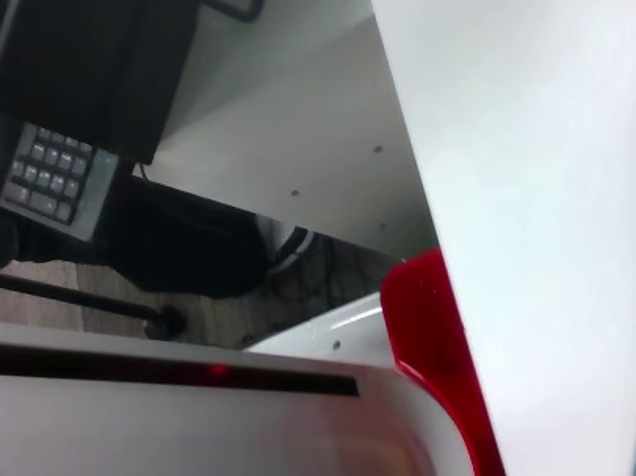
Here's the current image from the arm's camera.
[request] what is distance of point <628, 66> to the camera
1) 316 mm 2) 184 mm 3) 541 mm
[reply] 1)
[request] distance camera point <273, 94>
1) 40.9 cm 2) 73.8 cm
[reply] 2)
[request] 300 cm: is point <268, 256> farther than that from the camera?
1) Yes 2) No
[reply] 2)
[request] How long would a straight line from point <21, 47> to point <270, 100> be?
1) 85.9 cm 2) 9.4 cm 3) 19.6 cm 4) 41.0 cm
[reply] 3)
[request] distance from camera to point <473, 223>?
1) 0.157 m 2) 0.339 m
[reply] 2)
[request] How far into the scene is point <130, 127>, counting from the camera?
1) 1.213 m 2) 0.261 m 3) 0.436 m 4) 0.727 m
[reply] 4)
